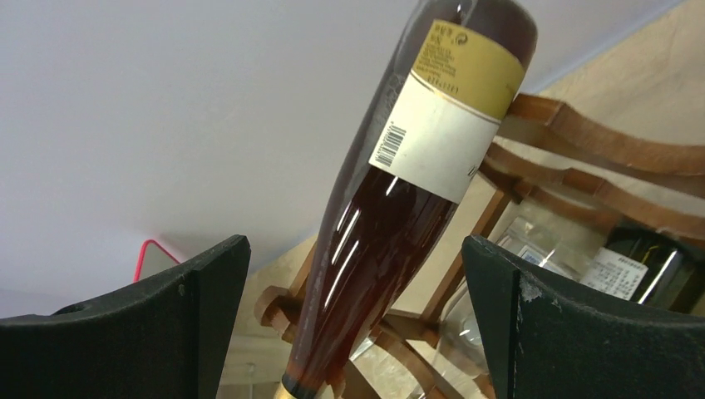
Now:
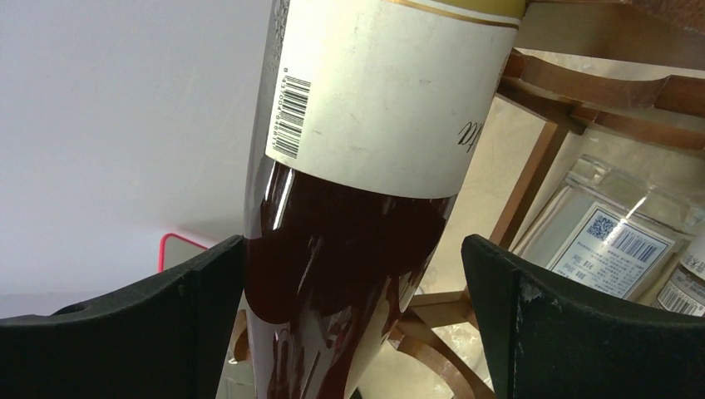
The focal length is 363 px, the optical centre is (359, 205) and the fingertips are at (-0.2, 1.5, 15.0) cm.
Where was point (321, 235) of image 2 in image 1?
[378, 220]
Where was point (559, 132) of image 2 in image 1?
[504, 199]
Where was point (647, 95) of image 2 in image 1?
[558, 177]
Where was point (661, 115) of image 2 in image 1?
[568, 194]
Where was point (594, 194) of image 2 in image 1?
[525, 242]
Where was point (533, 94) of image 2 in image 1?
[492, 167]
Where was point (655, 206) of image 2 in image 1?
[562, 253]
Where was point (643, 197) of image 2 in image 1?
[555, 247]
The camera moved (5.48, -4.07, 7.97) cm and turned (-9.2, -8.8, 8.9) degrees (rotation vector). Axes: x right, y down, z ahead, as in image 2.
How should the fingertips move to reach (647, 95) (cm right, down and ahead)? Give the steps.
Same point in image 1: (558, 177)
Lens distortion: small
Without the rotation = (558, 177) rotated by (9.2, 8.8, -8.9) degrees = (634, 71)
Disparity in y = 71 - 95 = -24 px
Pixels from centre = 71 - 205 = -134 px
Depth = (focal length · move down - pixels from centre · move ahead) / disparity = (363 · (-4.07) - (-134) · 7.97) / (-24) = (-1477.41 - (-1067.98)) / (-24) = -409.43 / (-24) = 17.1 cm
Right of the camera ≈ 13.8 cm
Down from the camera ≈ -5.3 cm
Offset = (right, down, depth) - fingertips = (13.8, -5.3, 17.1) - (-0.2, 1.5, 15.0) = (14.0, -6.8, 2.1) cm
Between the fingers? no
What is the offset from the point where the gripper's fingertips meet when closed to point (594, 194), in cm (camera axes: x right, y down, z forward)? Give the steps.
Same point in image 1: (525, 242)
Lens distortion: small
Without the rotation = (525, 242) rotated by (9.2, 8.8, -8.9) degrees = (598, 151)
Disparity in y = 151 - 194 = -43 px
Pixels from centre = 151 - 205 = -54 px
Depth = (focal length · move down - pixels from centre · move ahead) / disparity = (363 · (-4.07) - (-54) · 7.97) / (-43) = (-1477.41 - (-430.38)) / (-43) = -1047.03 / (-43) = 24.3 cm
Right of the camera ≈ 15.9 cm
Down from the camera ≈ -0.7 cm
Offset = (right, down, depth) - fingertips = (15.9, -0.7, 24.3) - (-0.2, 1.5, 15.0) = (16.1, -2.2, 9.3) cm
Between the fingers? no
